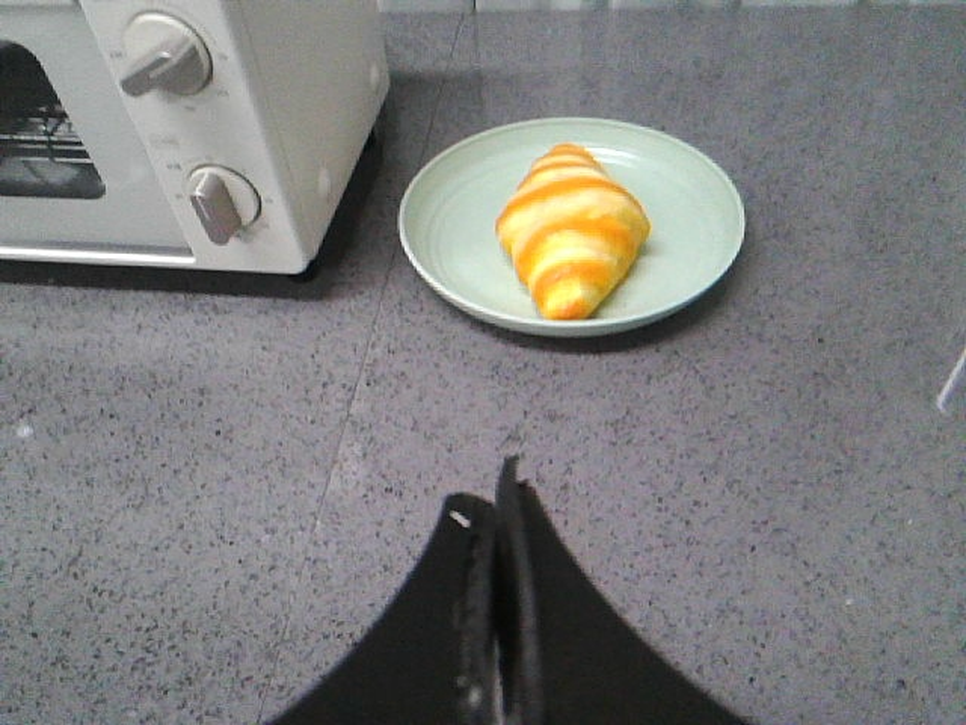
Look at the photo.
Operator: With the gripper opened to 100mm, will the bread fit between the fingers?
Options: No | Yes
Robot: Yes
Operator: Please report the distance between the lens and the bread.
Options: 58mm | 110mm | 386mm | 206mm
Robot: 386mm
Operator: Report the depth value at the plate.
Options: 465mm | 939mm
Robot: 465mm
